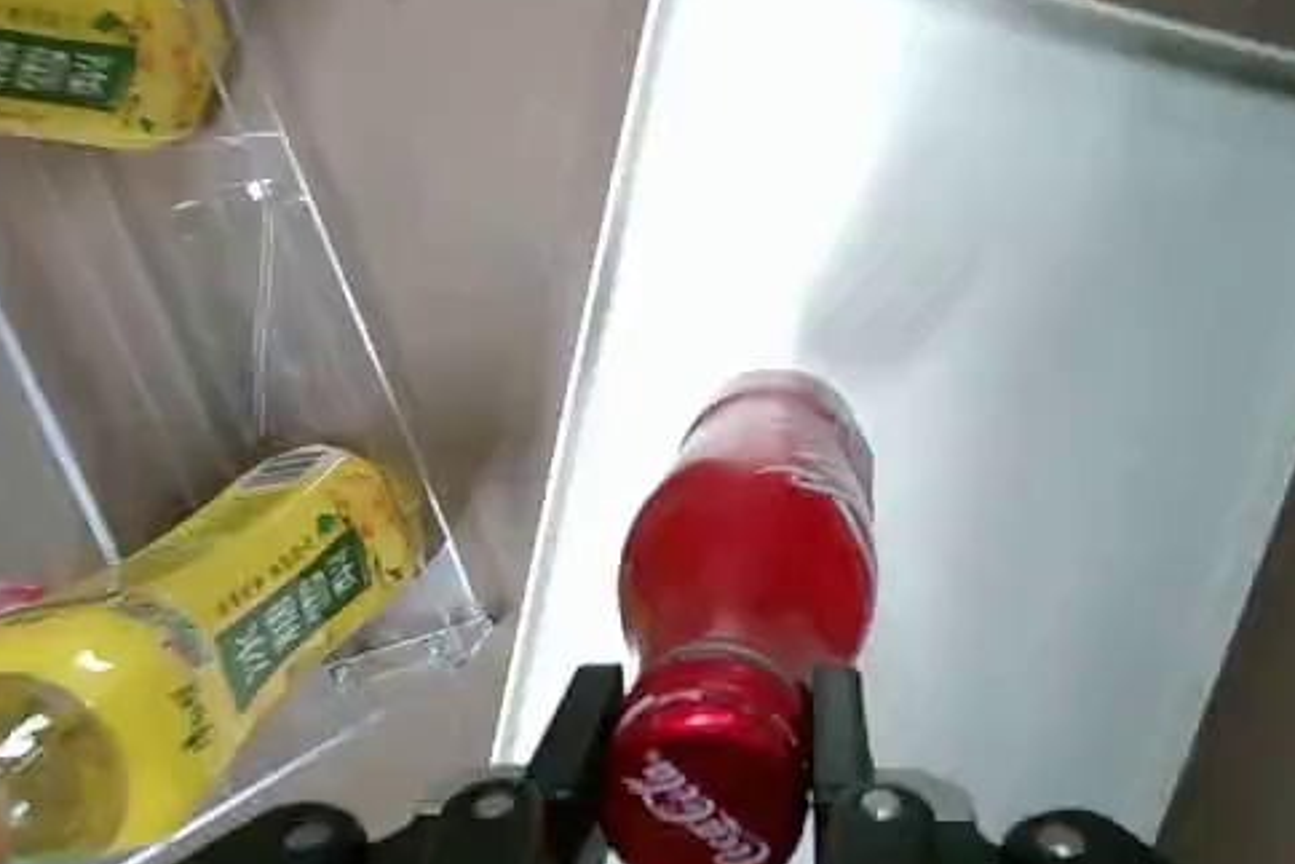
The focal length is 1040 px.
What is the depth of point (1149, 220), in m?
0.38
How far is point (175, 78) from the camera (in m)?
0.35
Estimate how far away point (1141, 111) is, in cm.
36.7
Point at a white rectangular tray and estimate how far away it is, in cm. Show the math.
Location: (1066, 231)
Endpoints: (583, 326), (1289, 478)
Apparent span = sqrt((1289 - 583)^2 + (478 - 326)^2) = 722 px
Physical span: about 27.3 cm
Depth = focal length * physical span / apparent span = 1040 * 27.3 / 722 = 39.3 cm
